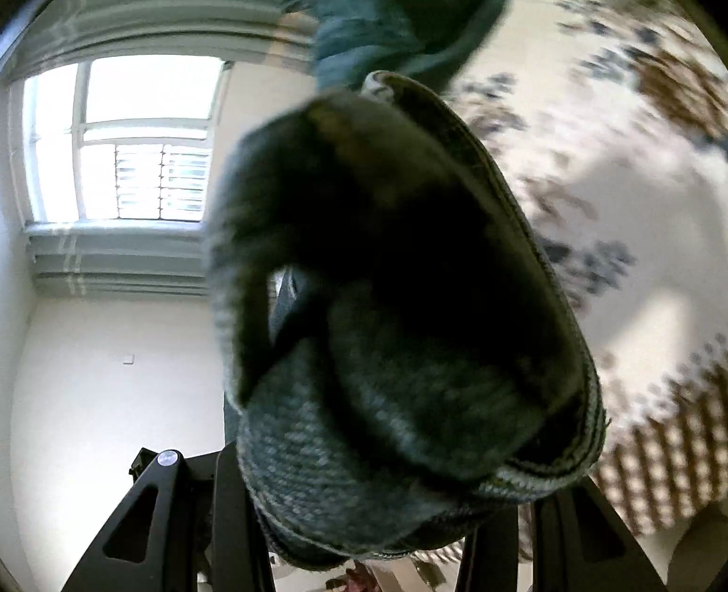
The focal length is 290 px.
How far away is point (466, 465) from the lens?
52mm

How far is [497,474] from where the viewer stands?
0.05m

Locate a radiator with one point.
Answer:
(116, 263)

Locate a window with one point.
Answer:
(121,140)

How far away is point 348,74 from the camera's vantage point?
655 mm

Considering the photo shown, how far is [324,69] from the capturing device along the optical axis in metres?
0.76

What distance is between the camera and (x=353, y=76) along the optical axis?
0.64 metres
